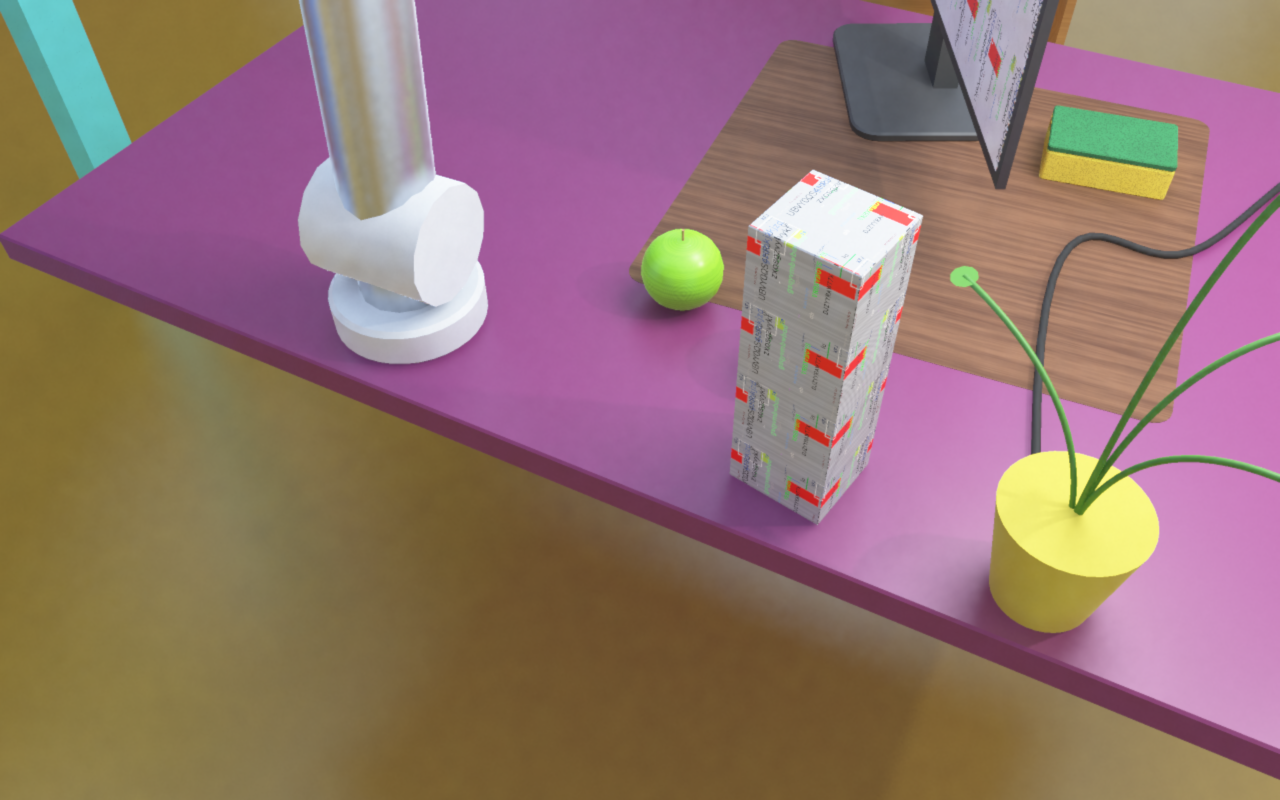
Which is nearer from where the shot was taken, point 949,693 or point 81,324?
point 949,693

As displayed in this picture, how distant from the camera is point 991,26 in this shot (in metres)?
0.88

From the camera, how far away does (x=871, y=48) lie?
117.0 cm

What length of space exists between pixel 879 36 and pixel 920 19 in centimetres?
8.0

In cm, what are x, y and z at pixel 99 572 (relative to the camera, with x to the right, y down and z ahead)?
(-75.1, 24.0, 150.6)

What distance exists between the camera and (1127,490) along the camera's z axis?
0.66 m

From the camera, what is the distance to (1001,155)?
0.86m

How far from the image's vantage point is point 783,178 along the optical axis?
1.03 m

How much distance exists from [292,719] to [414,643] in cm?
17.4

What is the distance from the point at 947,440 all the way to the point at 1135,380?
0.17m

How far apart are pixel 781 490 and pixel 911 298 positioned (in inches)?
9.89

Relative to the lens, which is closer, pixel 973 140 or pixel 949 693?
pixel 973 140

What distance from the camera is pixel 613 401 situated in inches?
32.85

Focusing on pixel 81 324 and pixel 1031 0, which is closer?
pixel 1031 0

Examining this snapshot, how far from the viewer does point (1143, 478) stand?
2.547ft

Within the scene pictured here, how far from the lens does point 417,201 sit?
30.94 inches

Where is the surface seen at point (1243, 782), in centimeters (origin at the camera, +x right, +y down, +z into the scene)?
(71.4, 45.3, 128.2)
